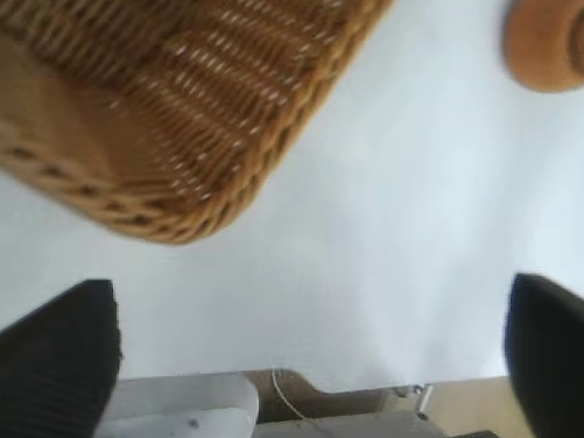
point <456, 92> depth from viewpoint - 16.0 in.
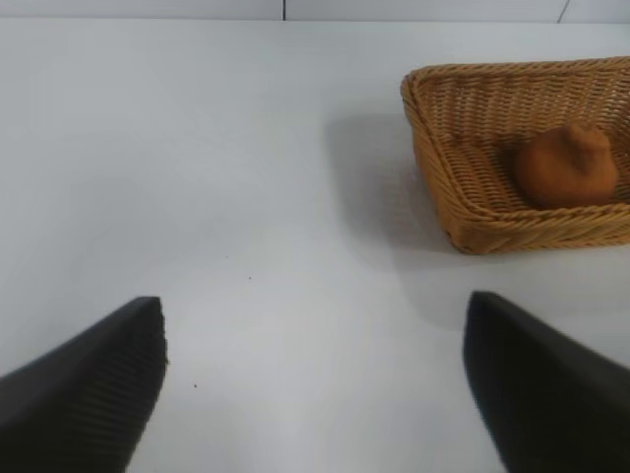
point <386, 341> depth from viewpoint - 15.4 in.
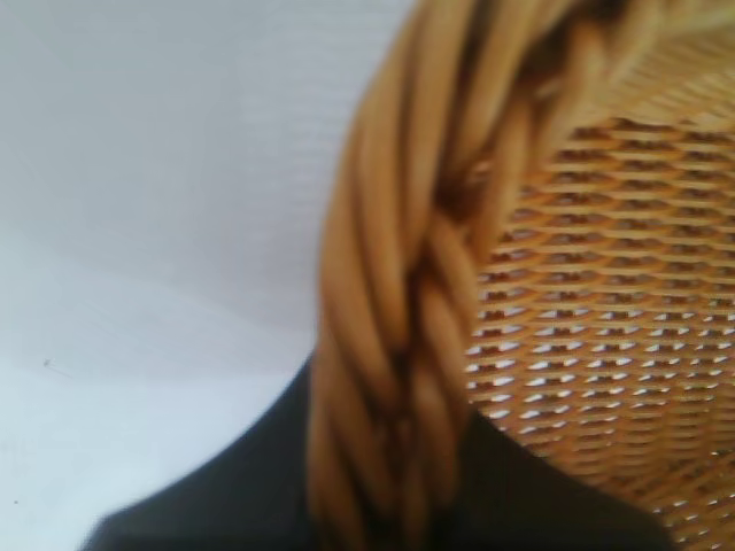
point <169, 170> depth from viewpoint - 7.1 in.
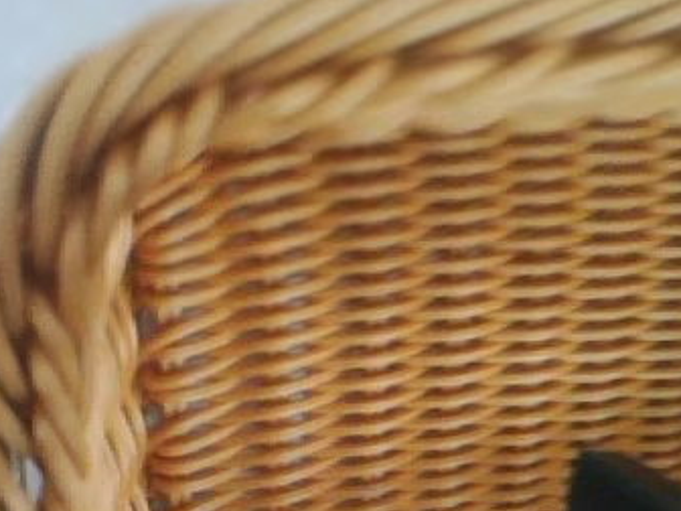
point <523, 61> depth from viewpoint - 5.9 in.
